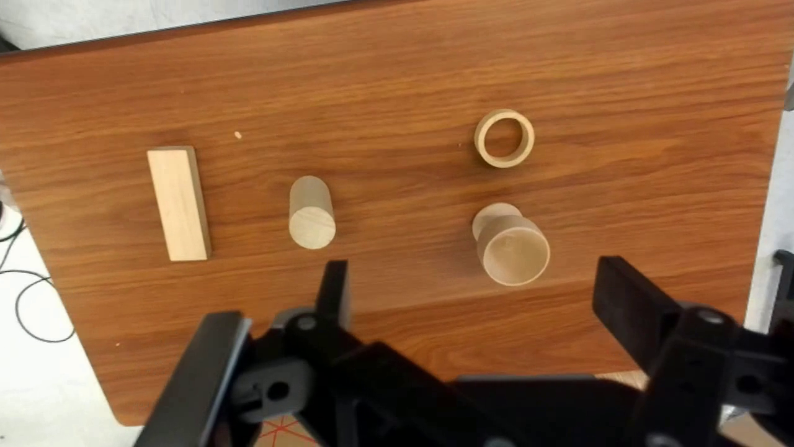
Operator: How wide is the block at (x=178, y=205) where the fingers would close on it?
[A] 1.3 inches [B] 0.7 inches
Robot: A
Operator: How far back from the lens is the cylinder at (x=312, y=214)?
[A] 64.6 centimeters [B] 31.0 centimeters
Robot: B
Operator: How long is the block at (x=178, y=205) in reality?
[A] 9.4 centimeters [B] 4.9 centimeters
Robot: A
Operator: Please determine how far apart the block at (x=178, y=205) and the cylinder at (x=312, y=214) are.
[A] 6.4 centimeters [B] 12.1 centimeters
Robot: B
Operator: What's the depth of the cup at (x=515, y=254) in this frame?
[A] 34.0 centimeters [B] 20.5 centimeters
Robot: A
